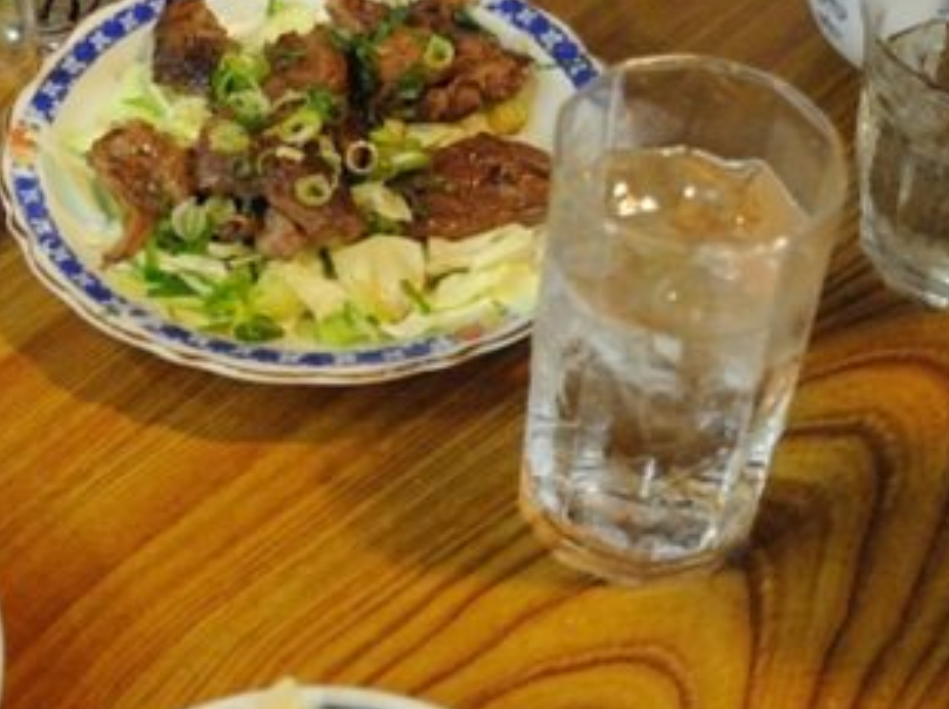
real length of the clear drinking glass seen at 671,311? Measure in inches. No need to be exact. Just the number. 5
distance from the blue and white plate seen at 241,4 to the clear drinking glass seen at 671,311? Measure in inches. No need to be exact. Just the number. 9
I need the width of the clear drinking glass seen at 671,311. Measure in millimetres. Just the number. 65
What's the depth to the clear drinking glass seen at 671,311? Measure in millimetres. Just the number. 526
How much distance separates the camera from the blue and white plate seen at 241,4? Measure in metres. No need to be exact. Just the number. 0.71
